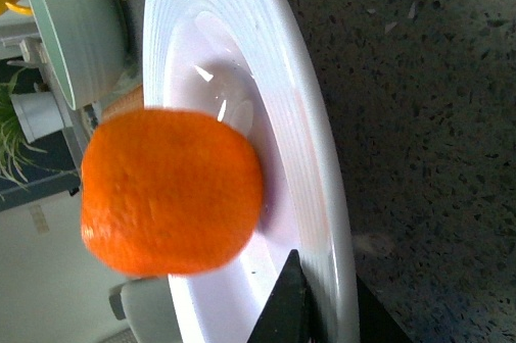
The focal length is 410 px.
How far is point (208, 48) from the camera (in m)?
0.162
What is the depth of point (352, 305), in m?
0.066
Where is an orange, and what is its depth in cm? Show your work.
Position in the image: (174, 186)
Edge pixels: (83, 192), (262, 192)
Size in the image = 262 − 83 = 179 px
Actual size ≈ 6.1 cm
Distance = focal length × actual size ÷ size in the image = 410 × 6.1 ÷ 179 = 14.0 cm
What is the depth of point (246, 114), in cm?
15.9
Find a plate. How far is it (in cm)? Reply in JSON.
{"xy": [226, 55], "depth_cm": 15.5}
